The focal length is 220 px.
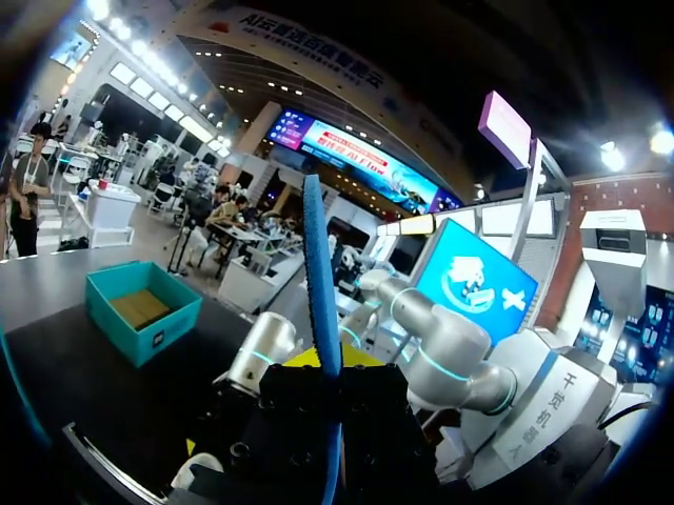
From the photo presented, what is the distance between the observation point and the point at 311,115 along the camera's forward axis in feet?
21.117

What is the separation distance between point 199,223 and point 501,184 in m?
6.268

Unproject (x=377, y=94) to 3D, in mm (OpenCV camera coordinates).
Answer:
(1114, -4313, 4640)

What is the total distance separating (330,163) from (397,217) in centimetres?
285.4

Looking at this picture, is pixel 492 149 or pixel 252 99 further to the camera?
pixel 252 99

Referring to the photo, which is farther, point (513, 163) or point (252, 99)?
point (252, 99)

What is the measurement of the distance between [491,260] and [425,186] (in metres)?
5.921

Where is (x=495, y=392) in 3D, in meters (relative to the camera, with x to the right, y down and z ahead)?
(0.344, 0.291, 0.318)

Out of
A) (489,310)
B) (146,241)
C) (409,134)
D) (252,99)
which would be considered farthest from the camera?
(252,99)

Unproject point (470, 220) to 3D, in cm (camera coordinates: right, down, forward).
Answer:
(262.7, -72.6, 373.0)

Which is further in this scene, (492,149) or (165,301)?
(492,149)

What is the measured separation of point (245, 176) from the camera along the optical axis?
661.1 centimetres

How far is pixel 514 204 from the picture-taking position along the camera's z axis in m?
2.439

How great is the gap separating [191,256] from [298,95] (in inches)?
222.47

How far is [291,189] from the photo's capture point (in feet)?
22.332

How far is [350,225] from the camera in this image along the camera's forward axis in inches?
281.33

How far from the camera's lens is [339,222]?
7107 millimetres

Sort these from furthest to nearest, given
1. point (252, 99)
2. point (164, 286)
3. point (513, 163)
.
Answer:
point (252, 99)
point (513, 163)
point (164, 286)

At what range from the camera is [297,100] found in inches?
223.50

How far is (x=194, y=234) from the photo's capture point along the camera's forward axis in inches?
104.23

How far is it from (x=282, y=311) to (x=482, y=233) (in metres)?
3.577

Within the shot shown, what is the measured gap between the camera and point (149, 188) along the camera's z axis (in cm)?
367.5

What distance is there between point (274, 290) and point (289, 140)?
5890 mm
